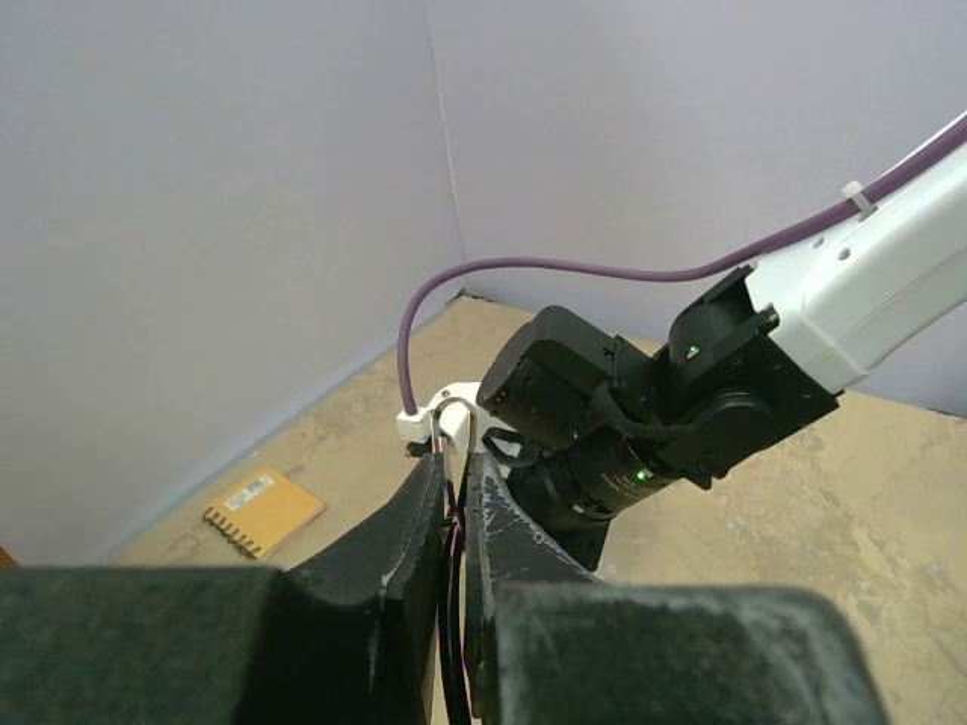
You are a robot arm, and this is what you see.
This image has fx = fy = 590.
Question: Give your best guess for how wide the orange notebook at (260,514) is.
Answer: The orange notebook at (260,514) has a width of 3.3 in.

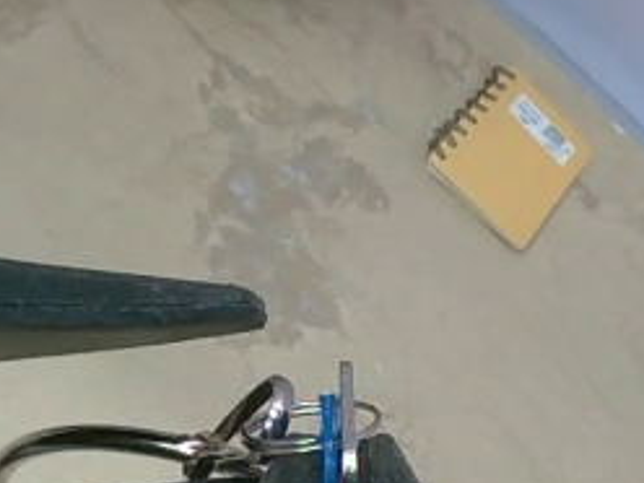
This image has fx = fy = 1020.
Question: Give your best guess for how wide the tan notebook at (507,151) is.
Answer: The tan notebook at (507,151) has a width of 3.3 in.

